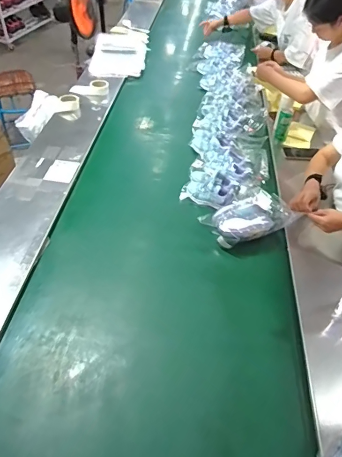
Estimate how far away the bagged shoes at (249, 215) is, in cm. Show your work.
Opposite edges: (221, 246), (297, 213)
Physical span: about 29.5 cm
Span in pixels = sqrt((297 - 221)^2 + (246 - 213)^2) = 83 px
Focal length: about 370 px
Distance = focal length * physical span / span in pixels = 370 * 29.5 / 83 = 131.5 cm
